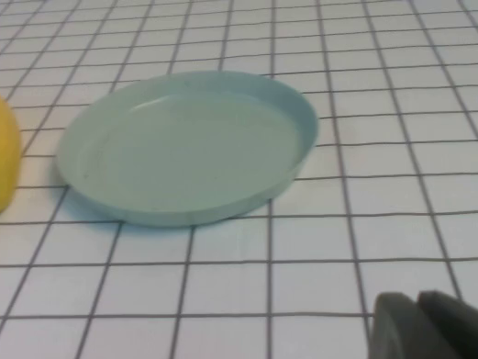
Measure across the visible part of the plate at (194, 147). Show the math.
Actual span ≈ 18.5 cm
Edge pixels: (57, 163), (317, 134)
Apparent span = √((317 - 57)² + (163 - 134)²) = 262 px
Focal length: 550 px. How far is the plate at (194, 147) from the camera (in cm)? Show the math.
Depth = focal length · actual span / apparent span = 550 · 18.5 / 262 = 38.8 cm
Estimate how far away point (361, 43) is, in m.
0.547
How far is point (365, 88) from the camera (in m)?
0.476
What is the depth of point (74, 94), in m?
0.516
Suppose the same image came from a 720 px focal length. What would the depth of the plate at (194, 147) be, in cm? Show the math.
Depth = focal length · actual span / apparent span = 720 · 18.5 / 262 = 50.8 cm
